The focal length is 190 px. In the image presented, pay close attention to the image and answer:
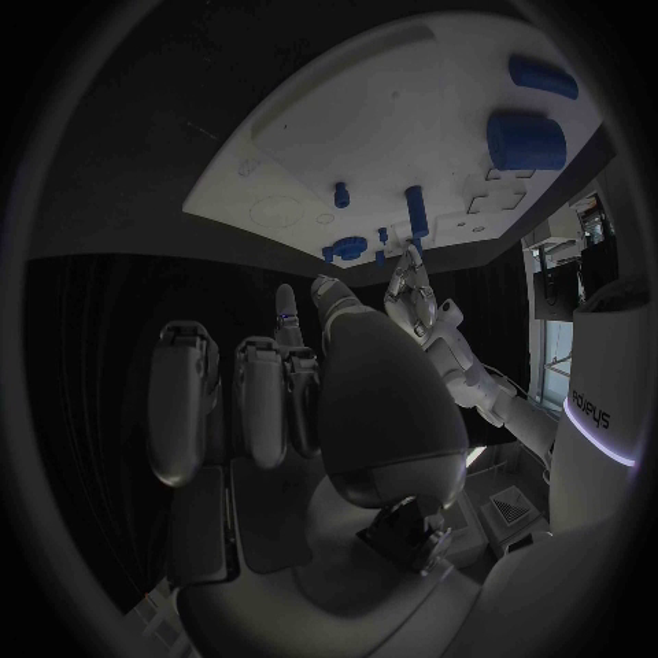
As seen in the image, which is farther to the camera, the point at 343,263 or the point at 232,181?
the point at 343,263

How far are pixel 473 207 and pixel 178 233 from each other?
1.163 feet

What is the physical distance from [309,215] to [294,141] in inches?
4.63

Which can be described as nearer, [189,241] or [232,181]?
[232,181]

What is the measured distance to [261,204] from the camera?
0.554ft

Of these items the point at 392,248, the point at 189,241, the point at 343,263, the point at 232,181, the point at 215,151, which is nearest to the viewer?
the point at 215,151

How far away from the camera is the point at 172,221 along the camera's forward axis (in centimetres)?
15.3

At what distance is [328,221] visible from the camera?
0.738 ft

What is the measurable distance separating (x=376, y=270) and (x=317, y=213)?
0.39 metres

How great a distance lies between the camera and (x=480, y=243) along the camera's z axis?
32.7 cm

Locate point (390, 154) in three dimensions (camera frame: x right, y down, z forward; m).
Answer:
(0.047, -0.100, 0.105)

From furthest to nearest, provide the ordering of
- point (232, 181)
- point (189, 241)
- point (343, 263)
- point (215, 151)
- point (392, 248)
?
1. point (343, 263)
2. point (392, 248)
3. point (189, 241)
4. point (232, 181)
5. point (215, 151)

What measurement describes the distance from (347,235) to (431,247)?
20.4cm

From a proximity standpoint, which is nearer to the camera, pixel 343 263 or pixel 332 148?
pixel 332 148

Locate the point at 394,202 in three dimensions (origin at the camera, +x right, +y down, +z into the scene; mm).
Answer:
(72, -105, 166)

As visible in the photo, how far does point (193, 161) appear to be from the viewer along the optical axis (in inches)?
3.88

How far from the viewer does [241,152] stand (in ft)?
0.33

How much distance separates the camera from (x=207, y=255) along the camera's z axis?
26.1 centimetres

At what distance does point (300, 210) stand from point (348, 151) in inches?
3.98

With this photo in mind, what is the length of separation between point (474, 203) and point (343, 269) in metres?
0.36

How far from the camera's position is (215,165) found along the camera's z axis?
10.4 cm

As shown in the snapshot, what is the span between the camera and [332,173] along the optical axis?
123 millimetres

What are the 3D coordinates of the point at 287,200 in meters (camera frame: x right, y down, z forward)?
(-0.039, -0.106, 0.171)
